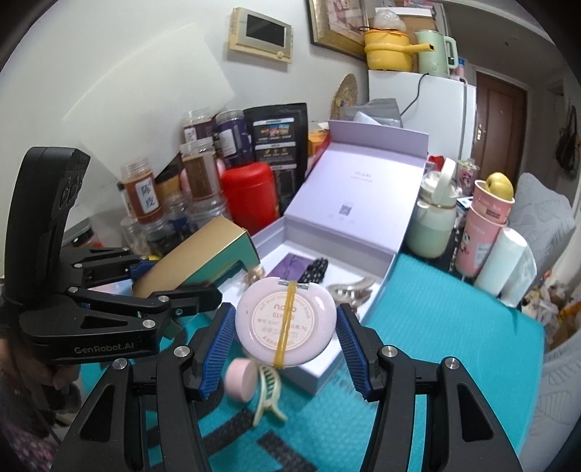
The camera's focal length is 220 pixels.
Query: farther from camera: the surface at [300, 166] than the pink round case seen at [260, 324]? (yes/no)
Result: yes
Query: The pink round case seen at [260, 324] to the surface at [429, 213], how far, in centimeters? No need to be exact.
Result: around 36 centimeters
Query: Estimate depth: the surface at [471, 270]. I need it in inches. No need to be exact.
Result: around 13 inches
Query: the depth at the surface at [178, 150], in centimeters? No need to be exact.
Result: around 40 centimeters
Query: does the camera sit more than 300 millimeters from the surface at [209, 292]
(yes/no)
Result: no
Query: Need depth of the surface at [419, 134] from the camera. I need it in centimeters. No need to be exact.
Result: around 33 centimeters
